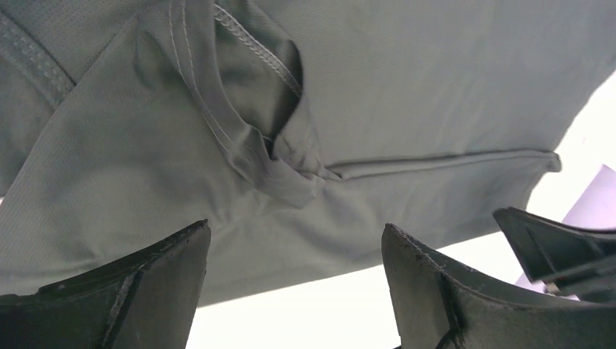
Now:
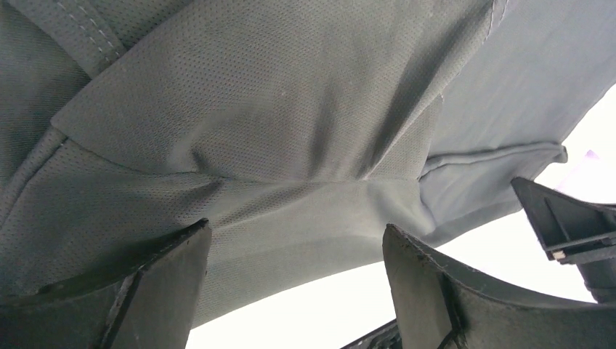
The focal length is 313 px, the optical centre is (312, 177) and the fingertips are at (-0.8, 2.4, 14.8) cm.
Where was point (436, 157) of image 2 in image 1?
[384, 162]
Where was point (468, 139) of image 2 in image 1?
[421, 143]
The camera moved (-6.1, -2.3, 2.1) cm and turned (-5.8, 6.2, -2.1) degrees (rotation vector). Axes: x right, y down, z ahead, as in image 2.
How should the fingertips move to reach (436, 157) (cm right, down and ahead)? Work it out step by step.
Same point in image 1: (384, 162)
Lens distortion: small
With the camera's turn undone = (384, 162) rotated by (5.8, -6.2, 2.1) degrees = (351, 133)
Disparity in x = 351 - 436 = -85 px
Pixels from centre = 351 - 312 = 39 px
Depth = (focal length * move right - pixels from centre * move ahead) / disparity = (313 * (-6.1) - 39 * 2.1) / (-85) = (-1909.3 - 81.9) / (-85) = -1991.2 / (-85) = 23.4 cm
Right of the camera = (x - centre x) * depth / focal length = (436 - 312) * 23.4 / 313 = 9.3 cm
Down from the camera = (y - centre y) * depth / focal length = (157 - 177) * 23.4 / 313 = -1.5 cm
Offset = (right, down, depth) - fingertips = (9.3, -1.5, 23.4) - (-0.8, 2.4, 14.8) = (10.1, -3.9, 8.6) cm
Would closing now pinch that exact spot? no
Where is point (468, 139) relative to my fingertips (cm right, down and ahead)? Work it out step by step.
Same point in image 1: (421, 143)
Lens distortion: small
With the camera's turn undone = (421, 143) rotated by (5.8, -6.2, 2.1) degrees = (387, 115)
Disparity in x = 387 - 468 = -81 px
Pixels from centre = 387 - 312 = 75 px
Depth = (focal length * move right - pixels from centre * move ahead) / disparity = (313 * (-6.1) - 75 * 2.1) / (-81) = (-1909.3 - 157.5) / (-81) = -2066.8 / (-81) = 25.5 cm
Right of the camera = (x - centre x) * depth / focal length = (468 - 312) * 25.5 / 313 = 12.7 cm
Down from the camera = (y - centre y) * depth / focal length = (139 - 177) * 25.5 / 313 = -3.1 cm
Offset = (right, down, depth) - fingertips = (12.7, -3.1, 25.5) - (-0.8, 2.4, 14.8) = (13.5, -5.5, 10.7) cm
Would closing now pinch that exact spot? no
